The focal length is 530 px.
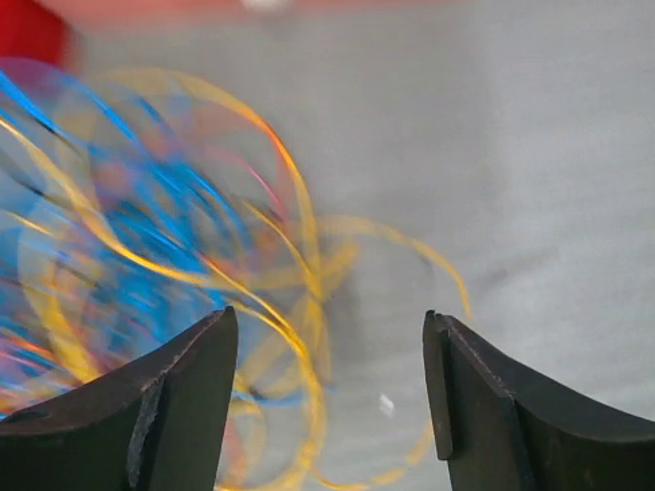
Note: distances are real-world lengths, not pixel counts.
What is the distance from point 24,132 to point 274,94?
120 mm

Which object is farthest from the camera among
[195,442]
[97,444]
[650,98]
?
[650,98]

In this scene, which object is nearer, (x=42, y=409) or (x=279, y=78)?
(x=42, y=409)

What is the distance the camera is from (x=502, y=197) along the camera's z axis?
23.9 cm

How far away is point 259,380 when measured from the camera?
0.248 meters

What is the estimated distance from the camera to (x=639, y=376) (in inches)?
9.32

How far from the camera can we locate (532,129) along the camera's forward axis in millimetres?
237

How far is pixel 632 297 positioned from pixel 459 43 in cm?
14.1

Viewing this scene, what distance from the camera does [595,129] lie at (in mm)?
235

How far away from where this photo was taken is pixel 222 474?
250 millimetres

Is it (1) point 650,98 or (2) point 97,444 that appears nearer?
(2) point 97,444

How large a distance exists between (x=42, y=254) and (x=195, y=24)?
0.129 m

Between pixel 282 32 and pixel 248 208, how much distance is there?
82mm

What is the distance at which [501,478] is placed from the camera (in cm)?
8.3

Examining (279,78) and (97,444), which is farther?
(279,78)

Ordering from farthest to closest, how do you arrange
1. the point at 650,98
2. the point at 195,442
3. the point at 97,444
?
the point at 650,98
the point at 195,442
the point at 97,444

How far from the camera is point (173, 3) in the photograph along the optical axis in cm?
23.1

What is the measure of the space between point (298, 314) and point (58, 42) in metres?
0.165

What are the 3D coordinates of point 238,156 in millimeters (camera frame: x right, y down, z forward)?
(-41, -41, 246)

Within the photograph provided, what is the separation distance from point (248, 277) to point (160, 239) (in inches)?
1.75

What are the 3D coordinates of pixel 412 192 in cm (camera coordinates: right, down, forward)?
(3.9, -2.4, 24.2)

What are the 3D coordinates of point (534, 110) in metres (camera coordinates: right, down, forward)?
(0.094, -0.061, 0.237)

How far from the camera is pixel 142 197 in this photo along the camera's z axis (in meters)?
0.247
